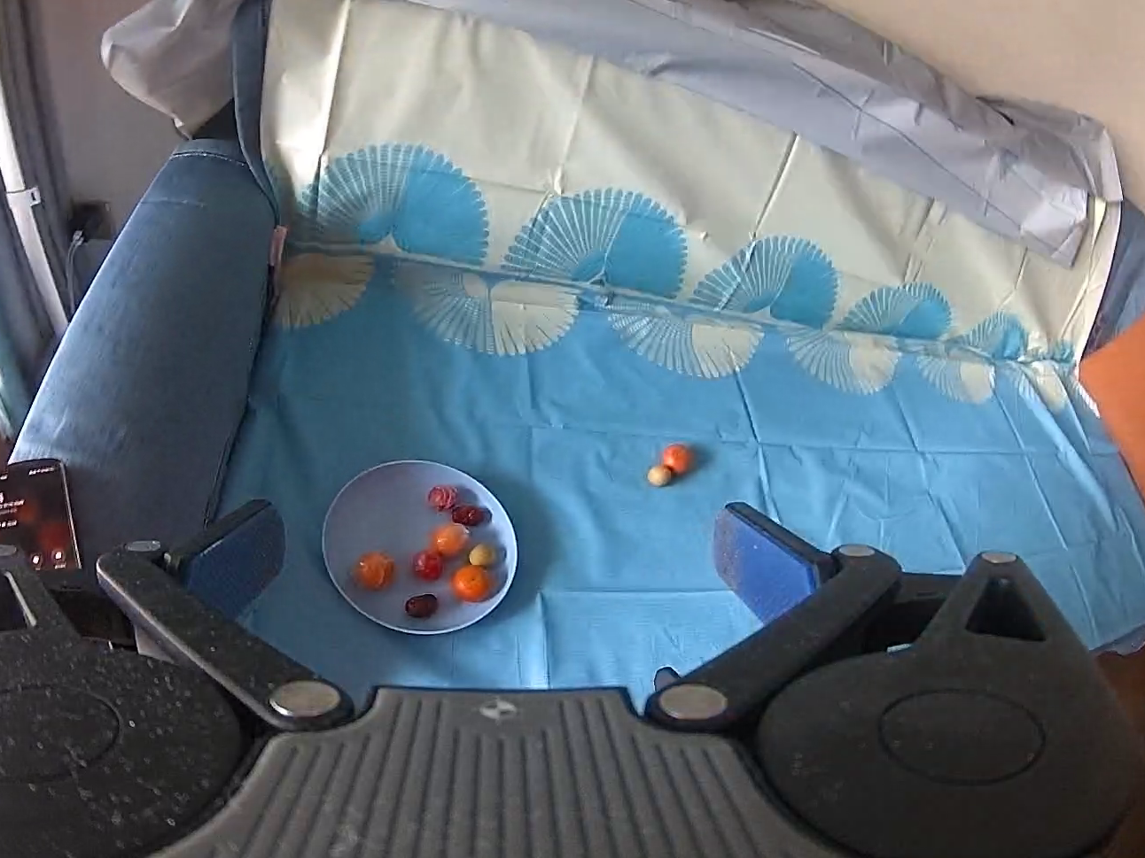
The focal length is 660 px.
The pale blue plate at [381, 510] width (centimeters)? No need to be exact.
roughly 20 cm
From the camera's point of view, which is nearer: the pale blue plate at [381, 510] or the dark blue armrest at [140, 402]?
the dark blue armrest
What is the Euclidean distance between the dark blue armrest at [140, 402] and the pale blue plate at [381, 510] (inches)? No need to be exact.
roughly 11 in
